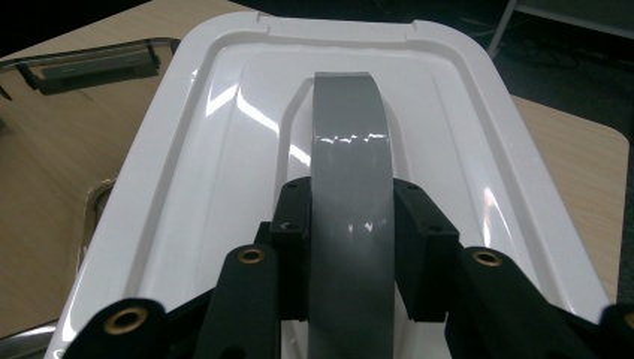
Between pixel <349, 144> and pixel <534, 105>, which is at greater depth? Pixel <534, 105> is further away.
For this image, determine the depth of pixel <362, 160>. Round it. I'd estimate 9 cm.
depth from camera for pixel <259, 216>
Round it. That's 10 cm.
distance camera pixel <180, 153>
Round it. About 12 cm.
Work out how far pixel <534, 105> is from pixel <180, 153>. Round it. Best guess: 48 cm.
